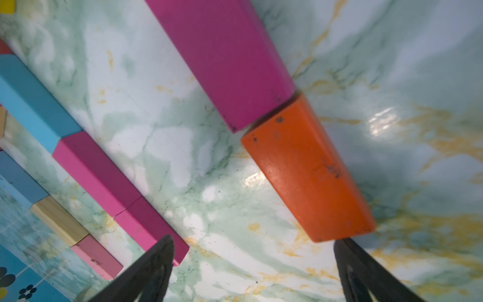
Aligning the claw with the magenta block at pixel <222, 59> in the end effector's frame takes 11 mm left and 87 mm up.
The z-distance from the camera to the orange block at pixel <306, 167> is 65 mm.
To grasp the orange block at pixel <306, 167>, the jaws have to slide right.
The depth at the magenta block at pixel <222, 59> is 59 mm.
